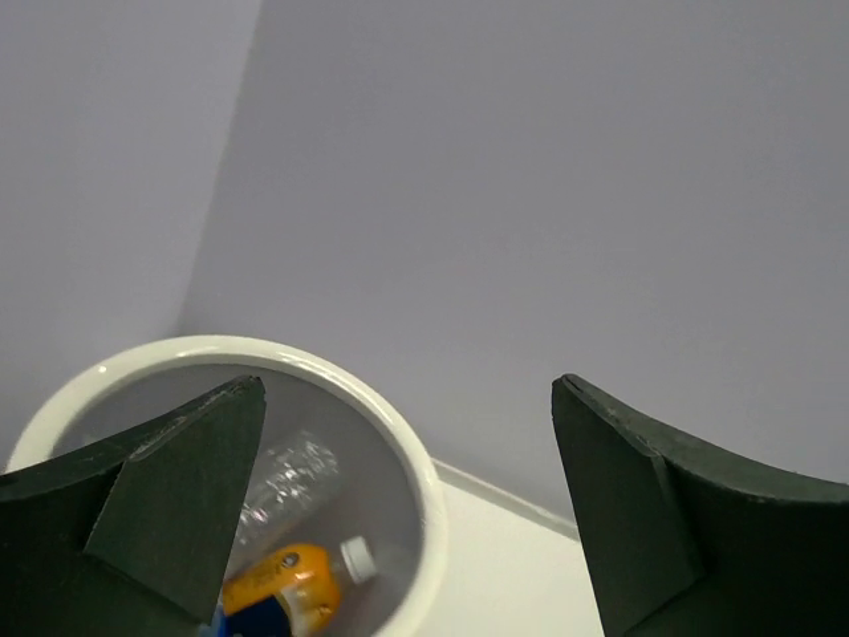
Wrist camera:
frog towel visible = 0
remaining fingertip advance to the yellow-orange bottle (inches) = 0.2
